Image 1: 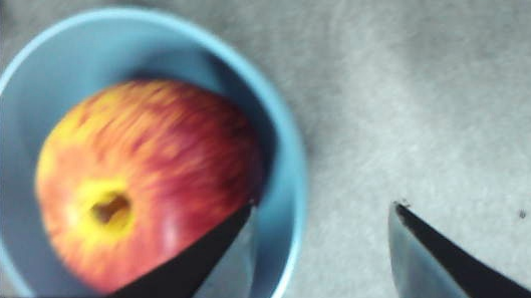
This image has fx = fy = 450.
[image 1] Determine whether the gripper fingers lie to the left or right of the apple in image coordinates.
Right.
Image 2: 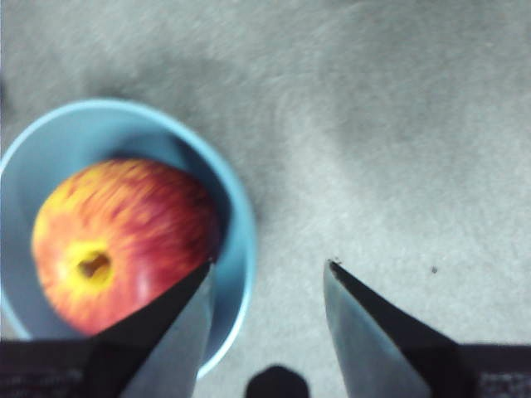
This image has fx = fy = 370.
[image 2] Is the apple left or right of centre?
Left.
